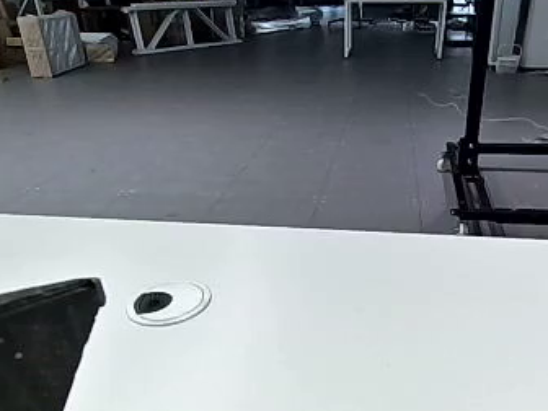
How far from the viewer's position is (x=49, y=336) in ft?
0.268

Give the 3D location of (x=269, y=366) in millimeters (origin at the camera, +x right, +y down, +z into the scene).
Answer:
(-3, 101, 304)

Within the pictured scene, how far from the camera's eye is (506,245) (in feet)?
1.375

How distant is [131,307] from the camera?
377mm

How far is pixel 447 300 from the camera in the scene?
0.350 meters

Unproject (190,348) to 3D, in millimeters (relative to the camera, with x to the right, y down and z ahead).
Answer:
(-56, 95, 326)

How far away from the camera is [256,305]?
366 millimetres

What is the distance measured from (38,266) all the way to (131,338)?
0.150m

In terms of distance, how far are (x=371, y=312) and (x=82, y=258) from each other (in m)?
0.262

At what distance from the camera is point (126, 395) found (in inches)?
11.44

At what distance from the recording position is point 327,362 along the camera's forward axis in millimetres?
300

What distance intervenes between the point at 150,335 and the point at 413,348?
17.9cm

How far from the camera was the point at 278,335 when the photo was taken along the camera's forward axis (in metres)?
0.331

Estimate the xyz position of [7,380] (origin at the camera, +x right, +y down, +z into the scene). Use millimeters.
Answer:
(-37, 24, 71)

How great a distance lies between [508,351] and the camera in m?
0.296

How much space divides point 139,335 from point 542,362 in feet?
0.871
